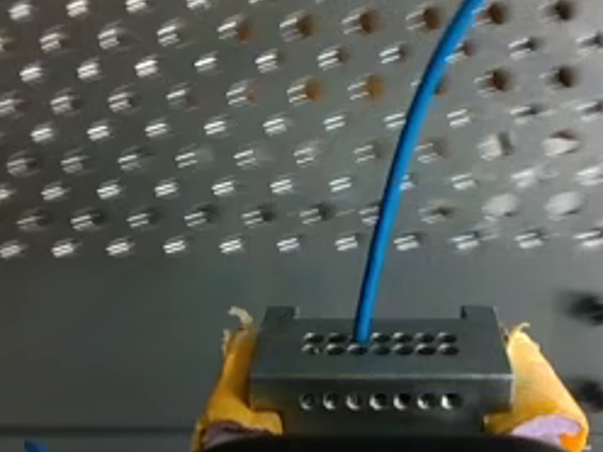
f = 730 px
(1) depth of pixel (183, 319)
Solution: 260 mm
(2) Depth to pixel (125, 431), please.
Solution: 273 mm
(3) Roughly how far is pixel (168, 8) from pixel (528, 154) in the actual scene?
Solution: 123 mm
